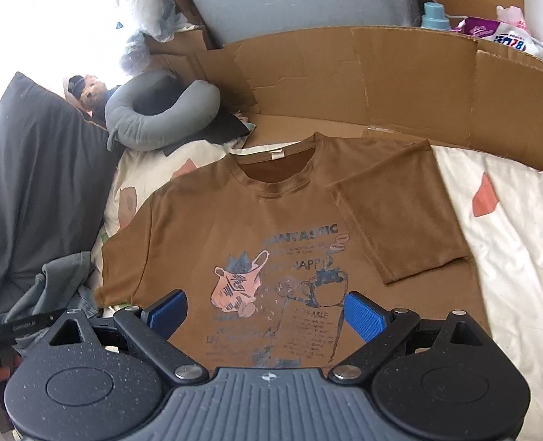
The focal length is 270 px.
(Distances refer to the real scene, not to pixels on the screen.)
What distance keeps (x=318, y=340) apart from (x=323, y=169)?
0.28 metres

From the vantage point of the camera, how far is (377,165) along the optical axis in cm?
41.4

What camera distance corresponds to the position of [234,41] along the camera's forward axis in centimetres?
52.9

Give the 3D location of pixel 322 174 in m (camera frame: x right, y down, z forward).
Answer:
(0.086, -0.079, 0.449)

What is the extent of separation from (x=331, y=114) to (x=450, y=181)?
30.1 cm

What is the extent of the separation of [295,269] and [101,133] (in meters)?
0.56

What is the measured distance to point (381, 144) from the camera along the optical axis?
0.44 m

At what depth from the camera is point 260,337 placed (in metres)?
0.33

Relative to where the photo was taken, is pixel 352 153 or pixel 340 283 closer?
pixel 340 283

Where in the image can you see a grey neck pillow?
(157, 111)

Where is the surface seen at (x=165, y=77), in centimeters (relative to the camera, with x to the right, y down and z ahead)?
(-28.5, -38.9, 61.5)

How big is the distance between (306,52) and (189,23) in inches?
11.63

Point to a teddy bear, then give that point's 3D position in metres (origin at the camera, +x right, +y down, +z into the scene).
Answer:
(91, 90), at (-0.487, -0.357, 0.547)

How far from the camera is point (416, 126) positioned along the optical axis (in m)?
0.44

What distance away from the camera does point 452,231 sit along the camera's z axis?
306 mm

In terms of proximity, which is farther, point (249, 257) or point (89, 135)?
point (89, 135)

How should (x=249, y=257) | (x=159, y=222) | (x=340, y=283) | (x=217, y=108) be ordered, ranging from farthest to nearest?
(x=217, y=108), (x=159, y=222), (x=249, y=257), (x=340, y=283)

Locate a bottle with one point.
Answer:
(434, 16)

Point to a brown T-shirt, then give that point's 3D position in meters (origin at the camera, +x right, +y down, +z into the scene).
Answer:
(266, 216), at (-0.008, -0.006, 0.440)

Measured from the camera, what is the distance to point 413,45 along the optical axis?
312mm

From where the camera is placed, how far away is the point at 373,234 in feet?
1.16

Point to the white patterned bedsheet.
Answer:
[519,238]
